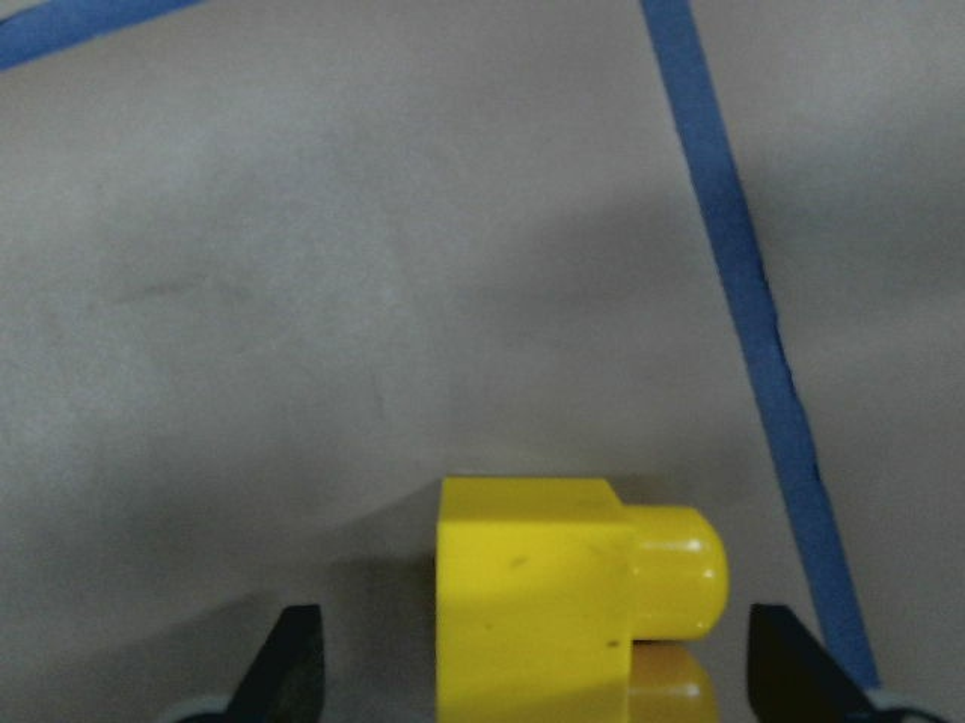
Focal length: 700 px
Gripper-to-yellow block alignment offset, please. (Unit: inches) 0.0in to the right / 0.6in up
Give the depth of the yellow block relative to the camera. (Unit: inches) approximately 5.2in
